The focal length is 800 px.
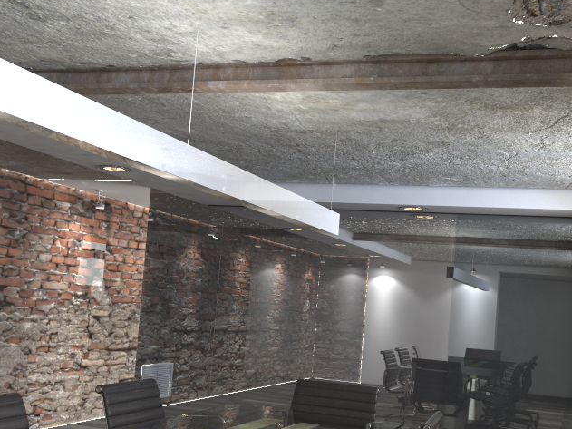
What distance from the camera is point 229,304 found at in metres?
6.48

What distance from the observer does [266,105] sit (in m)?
3.72

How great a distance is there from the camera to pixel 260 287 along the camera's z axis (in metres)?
6.40

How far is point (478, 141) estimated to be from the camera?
4.10 m

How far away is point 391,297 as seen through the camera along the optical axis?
6025 mm

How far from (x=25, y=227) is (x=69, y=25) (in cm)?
283

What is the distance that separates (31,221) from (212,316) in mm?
1741

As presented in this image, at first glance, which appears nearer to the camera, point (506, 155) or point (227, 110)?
point (227, 110)

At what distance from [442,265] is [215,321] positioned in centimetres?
190

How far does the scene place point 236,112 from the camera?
12.8ft

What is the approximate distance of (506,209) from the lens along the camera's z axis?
5480 millimetres

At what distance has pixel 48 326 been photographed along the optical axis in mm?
5614

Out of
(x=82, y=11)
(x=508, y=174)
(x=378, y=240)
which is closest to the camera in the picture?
(x=82, y=11)

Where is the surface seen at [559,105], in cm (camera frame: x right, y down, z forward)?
(112, -45, 331)

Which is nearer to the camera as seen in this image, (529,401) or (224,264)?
(529,401)

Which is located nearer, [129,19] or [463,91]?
[129,19]

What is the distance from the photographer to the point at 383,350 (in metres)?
5.99

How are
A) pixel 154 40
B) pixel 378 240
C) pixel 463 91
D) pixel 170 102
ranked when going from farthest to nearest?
1. pixel 378 240
2. pixel 170 102
3. pixel 463 91
4. pixel 154 40

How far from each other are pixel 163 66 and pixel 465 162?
2140 mm

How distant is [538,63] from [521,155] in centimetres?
170

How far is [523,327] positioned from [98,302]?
10.4ft

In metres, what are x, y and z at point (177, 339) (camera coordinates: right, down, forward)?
(-0.90, 1.03, 6.60)

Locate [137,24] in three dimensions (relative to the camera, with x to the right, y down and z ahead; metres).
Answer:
(-0.50, -0.64, 2.75)
